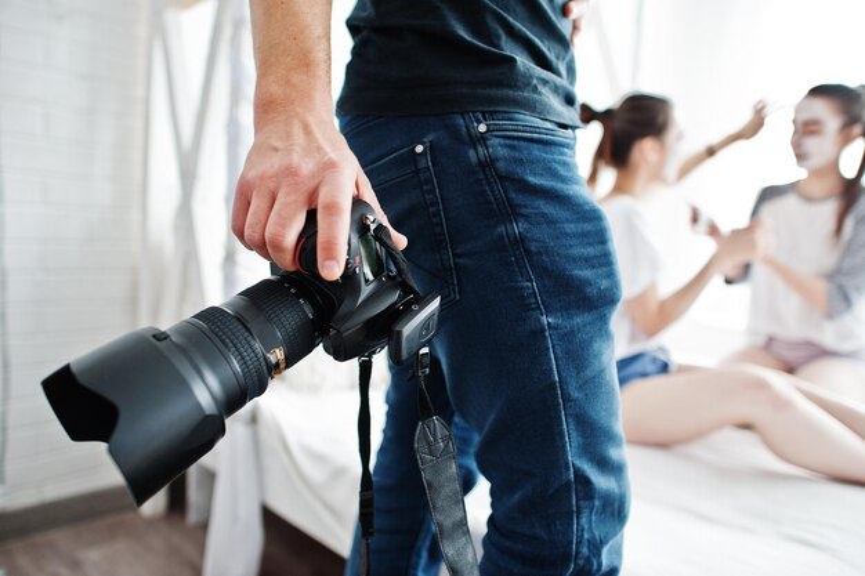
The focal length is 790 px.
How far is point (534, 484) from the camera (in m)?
0.694
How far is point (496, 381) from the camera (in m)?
0.702
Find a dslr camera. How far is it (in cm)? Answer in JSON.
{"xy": [238, 355], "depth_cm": 64.9}
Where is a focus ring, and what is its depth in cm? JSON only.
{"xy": [238, 348], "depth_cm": 65.2}
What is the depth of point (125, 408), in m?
0.570
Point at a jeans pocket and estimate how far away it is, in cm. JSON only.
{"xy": [417, 214], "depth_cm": 72.7}
